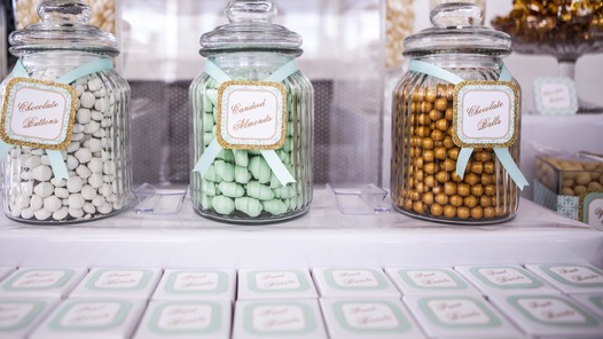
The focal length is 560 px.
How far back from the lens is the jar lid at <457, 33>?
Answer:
20.9 in
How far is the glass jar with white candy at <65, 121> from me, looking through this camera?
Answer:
19.7 in
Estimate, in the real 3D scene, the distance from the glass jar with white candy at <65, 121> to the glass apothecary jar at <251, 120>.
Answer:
6.6 in
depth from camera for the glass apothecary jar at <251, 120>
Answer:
19.5 in
